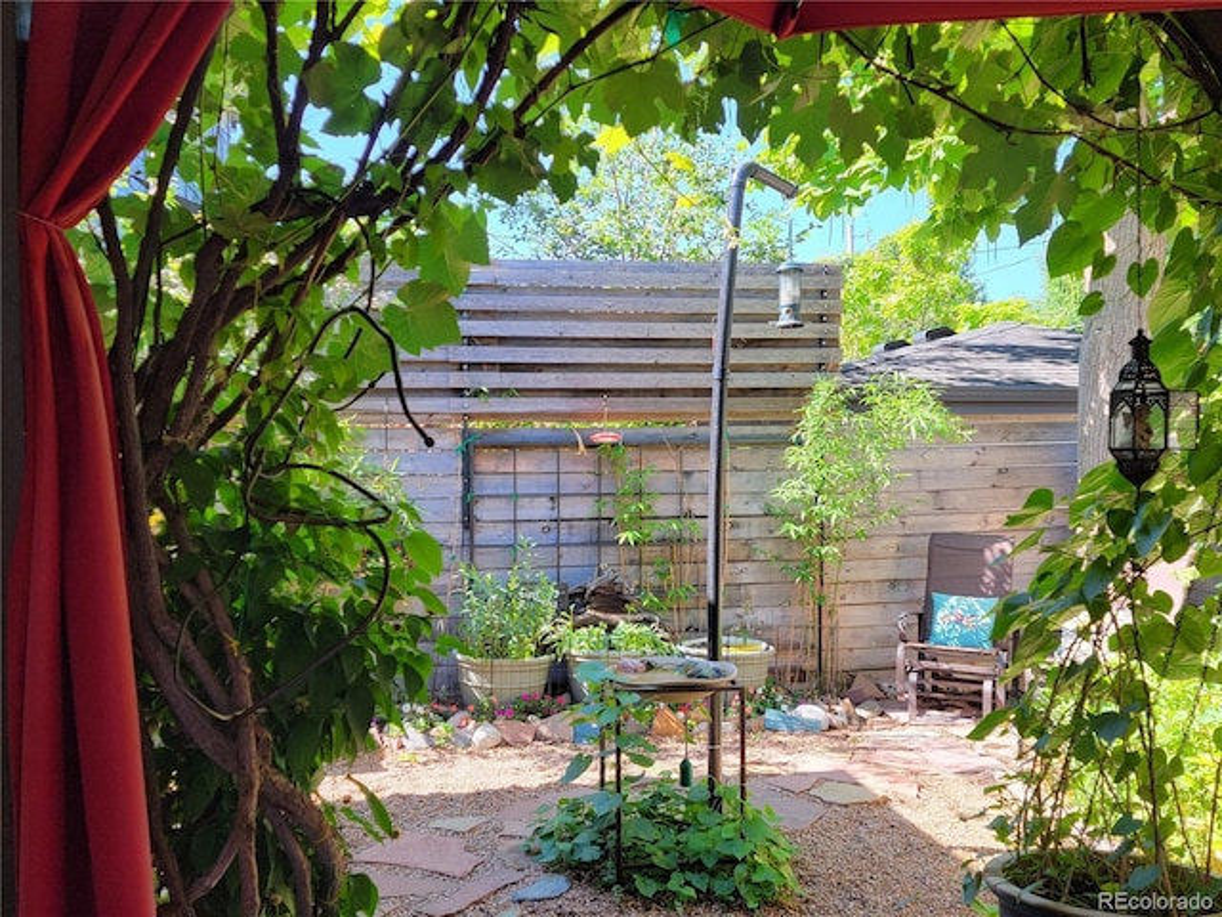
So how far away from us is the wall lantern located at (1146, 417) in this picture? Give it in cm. 422.2
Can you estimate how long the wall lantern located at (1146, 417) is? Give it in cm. 43.8
